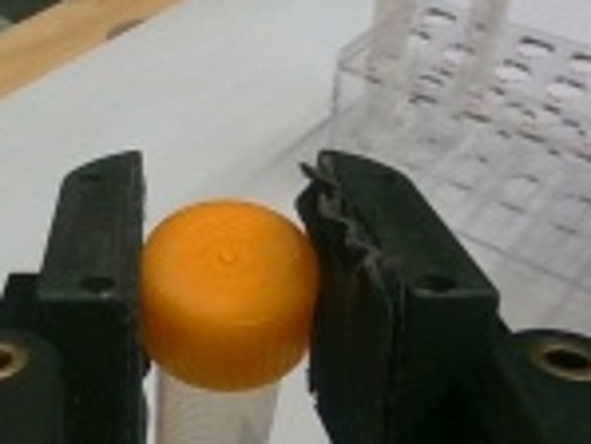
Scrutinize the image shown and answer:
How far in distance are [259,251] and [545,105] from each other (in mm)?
311

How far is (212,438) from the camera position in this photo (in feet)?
0.338

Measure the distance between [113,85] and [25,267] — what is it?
16.0cm

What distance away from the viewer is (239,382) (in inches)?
3.66

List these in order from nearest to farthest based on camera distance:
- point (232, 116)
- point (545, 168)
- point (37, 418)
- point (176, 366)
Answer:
1. point (37, 418)
2. point (176, 366)
3. point (545, 168)
4. point (232, 116)

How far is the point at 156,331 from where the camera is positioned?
0.092m

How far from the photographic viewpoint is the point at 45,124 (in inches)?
18.68

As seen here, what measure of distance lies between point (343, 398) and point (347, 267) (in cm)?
1.3

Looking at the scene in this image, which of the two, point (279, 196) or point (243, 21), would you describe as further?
point (243, 21)

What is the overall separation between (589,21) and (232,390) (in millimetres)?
536

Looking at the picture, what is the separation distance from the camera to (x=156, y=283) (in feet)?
0.298

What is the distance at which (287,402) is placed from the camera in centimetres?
34.0

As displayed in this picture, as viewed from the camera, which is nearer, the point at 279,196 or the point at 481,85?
the point at 481,85

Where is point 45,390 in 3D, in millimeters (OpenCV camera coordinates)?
(-19, 13, 65)

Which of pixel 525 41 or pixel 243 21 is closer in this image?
pixel 525 41

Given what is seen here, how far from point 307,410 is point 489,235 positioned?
0.414 ft

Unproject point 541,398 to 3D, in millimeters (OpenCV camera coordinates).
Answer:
(18, 13, 70)

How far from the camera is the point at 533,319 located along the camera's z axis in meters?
0.381

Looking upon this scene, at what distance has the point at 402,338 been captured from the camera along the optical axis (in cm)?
7.8

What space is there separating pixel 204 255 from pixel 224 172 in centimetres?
35.9

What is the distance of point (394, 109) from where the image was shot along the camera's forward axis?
15.79 inches

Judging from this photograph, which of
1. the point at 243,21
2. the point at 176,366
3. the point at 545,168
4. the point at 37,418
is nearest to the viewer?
the point at 37,418

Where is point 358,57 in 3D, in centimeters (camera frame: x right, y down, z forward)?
(2.7, -7.5, 40.2)
